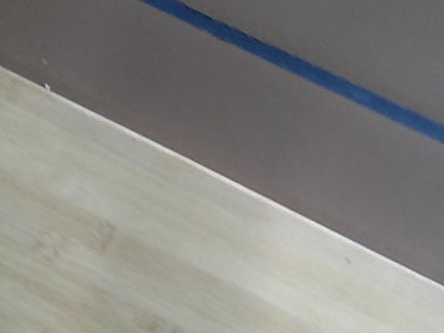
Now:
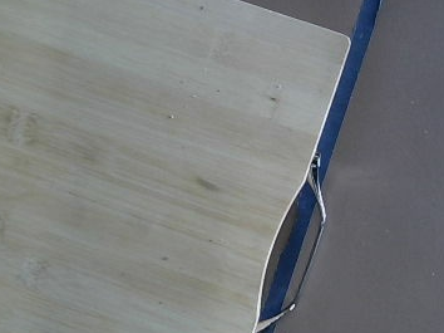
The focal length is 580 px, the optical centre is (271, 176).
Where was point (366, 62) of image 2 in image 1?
out of view
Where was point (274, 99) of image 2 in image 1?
out of view
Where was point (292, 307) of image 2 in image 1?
out of view
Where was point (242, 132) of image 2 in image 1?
out of view
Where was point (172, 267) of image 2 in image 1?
out of view
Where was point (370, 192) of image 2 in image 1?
out of view
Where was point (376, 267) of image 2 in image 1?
out of view
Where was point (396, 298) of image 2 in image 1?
out of view
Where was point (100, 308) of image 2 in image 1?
out of view
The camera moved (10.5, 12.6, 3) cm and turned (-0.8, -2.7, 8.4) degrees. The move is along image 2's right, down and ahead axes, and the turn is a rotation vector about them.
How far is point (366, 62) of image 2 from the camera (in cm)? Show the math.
Same point in image 1: out of view, so can't triangulate
Depth ~ 32.0 cm
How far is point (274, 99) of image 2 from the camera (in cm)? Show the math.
Same point in image 1: out of view, so can't triangulate
Depth ~ 31.4 cm
